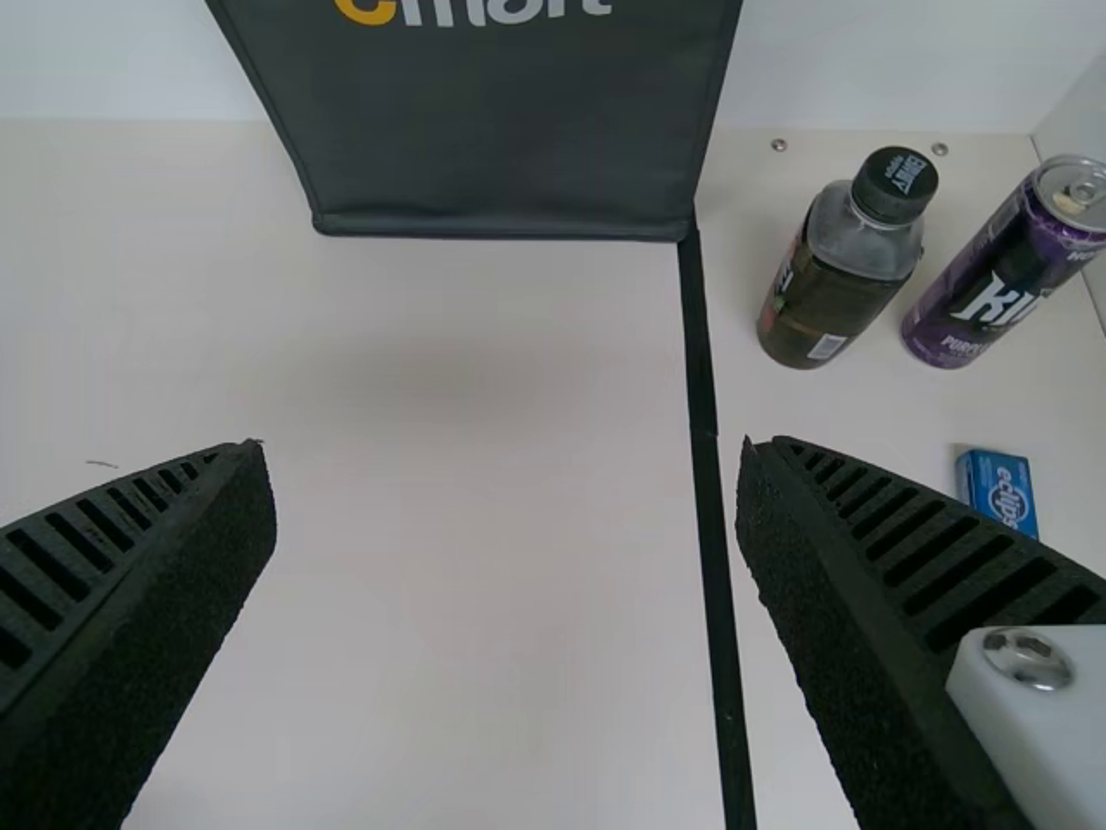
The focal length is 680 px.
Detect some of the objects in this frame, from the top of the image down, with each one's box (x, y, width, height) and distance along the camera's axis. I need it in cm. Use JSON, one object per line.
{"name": "black emart bag", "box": [207, 0, 534, 240], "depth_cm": 44.1}
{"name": "plastic bottle", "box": [757, 147, 181, 221], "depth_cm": 37.9}
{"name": "purple soda can", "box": [900, 156, 206, 212], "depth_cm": 36.9}
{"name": "small blue box", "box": [956, 450, 83, 90], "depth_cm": 43.7}

